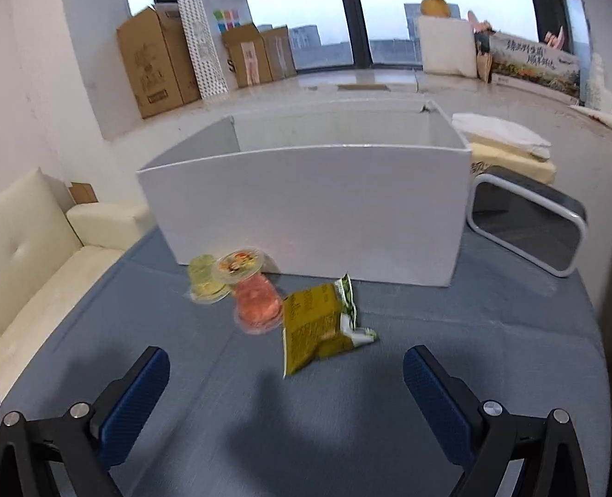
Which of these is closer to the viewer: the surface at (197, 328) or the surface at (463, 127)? surface at (197, 328)
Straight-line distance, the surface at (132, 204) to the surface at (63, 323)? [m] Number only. 0.690
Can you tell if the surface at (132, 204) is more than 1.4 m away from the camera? nope
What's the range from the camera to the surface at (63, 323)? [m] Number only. 0.244
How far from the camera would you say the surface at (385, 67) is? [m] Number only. 0.818
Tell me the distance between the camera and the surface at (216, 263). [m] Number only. 0.244
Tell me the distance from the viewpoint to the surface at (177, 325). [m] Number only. 0.228
